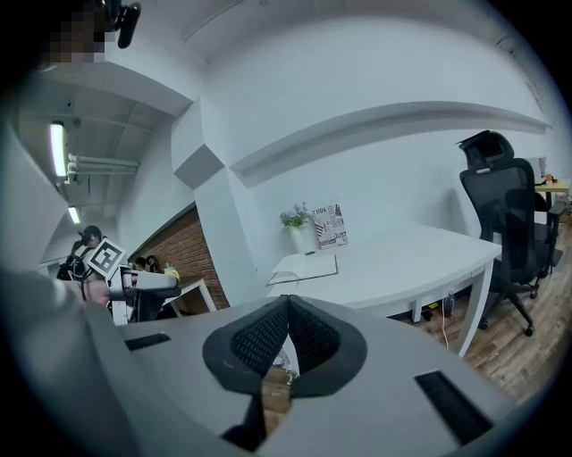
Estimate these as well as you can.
Operator: Please estimate how far the point at (x=332, y=218) lies from the notebook at (x=304, y=266). Measure in m. Roughly is fine.
Robot: Around 0.36 meters
Operator: Which sits further from the lens, the notebook at (x=304, y=266) or the point at (x=189, y=119)?
Robot: The point at (x=189, y=119)
Operator: How far is the point at (x=398, y=306) away from the point at (x=189, y=119) (m)? Roughly is fine.
Robot: Around 1.52 meters
Operator: Let me know the depth of the point at (x=332, y=218). Measure in m. Roughly is fine.
Robot: Around 0.79 meters
Operator: Depth reading at the point at (x=191, y=183) (m)? Roughly is fine.
Robot: Around 0.92 meters
Operator: I'd like the distance from the camera to the point at (x=398, y=306). Measure in m. Roughly is fine.
Robot: Around 0.26 meters
